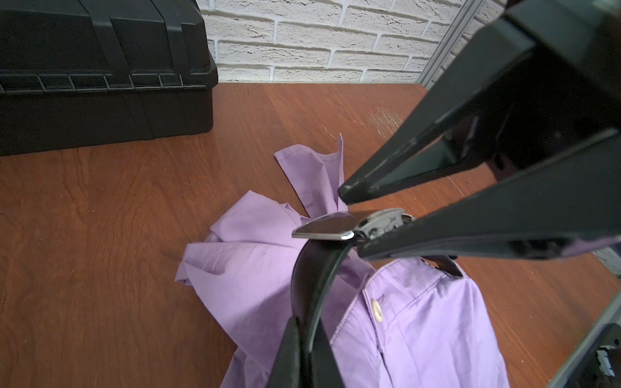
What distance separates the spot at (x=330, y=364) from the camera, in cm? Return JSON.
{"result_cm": 7}
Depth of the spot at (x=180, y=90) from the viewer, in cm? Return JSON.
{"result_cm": 33}
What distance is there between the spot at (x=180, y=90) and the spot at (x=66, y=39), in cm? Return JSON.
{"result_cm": 12}
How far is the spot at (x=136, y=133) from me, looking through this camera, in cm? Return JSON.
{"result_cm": 35}
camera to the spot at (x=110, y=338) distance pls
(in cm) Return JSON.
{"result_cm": 23}
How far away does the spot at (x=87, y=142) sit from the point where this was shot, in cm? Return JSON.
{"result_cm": 33}
